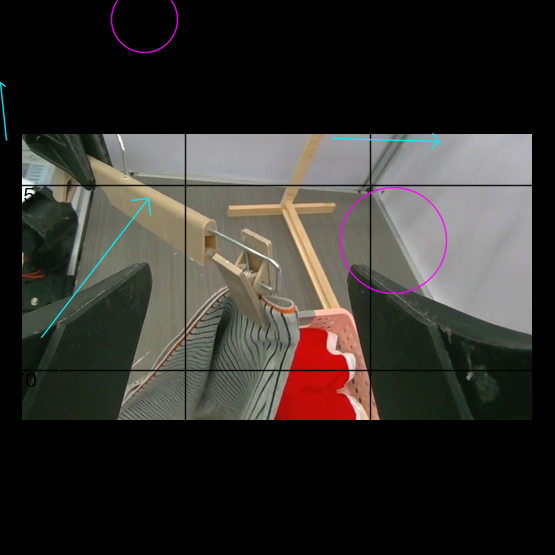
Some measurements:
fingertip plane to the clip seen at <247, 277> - 0.6 in
